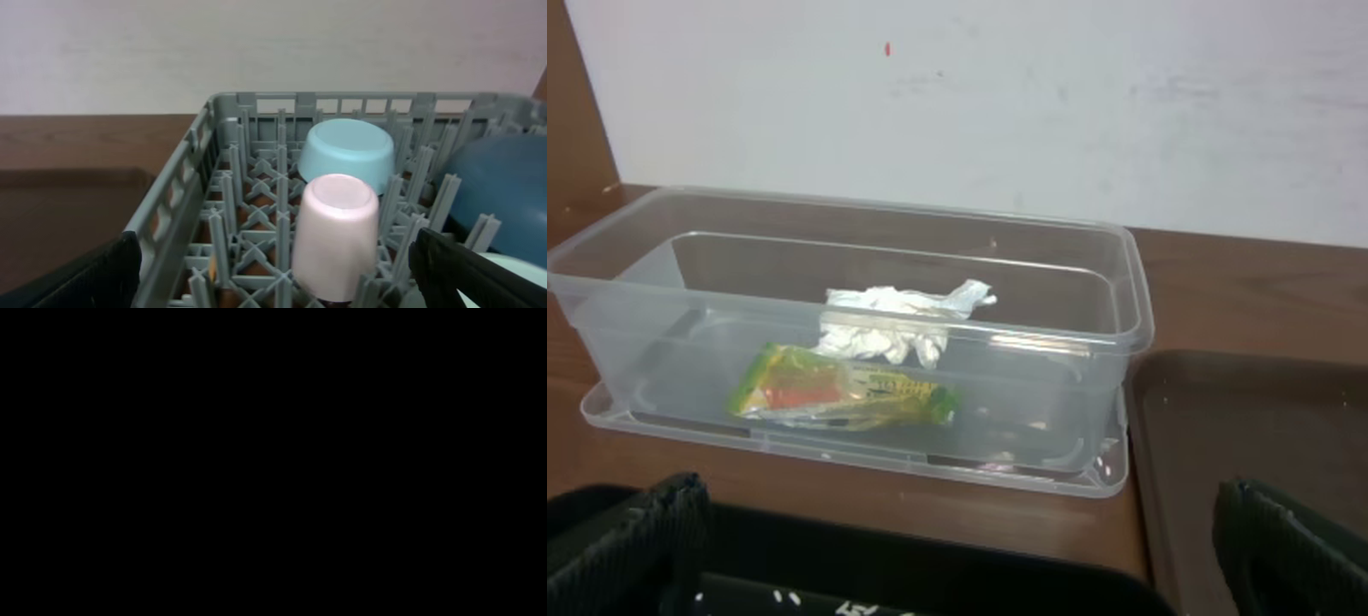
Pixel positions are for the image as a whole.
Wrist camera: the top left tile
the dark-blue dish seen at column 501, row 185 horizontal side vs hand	right
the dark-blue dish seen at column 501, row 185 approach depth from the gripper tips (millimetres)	137
